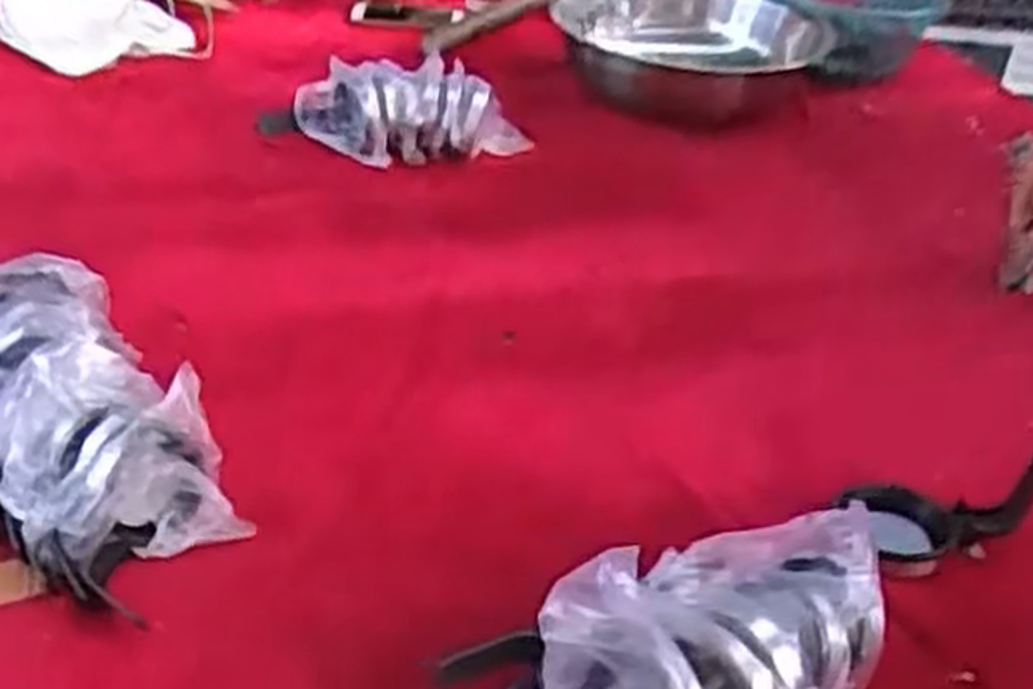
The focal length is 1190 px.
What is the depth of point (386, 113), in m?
1.134
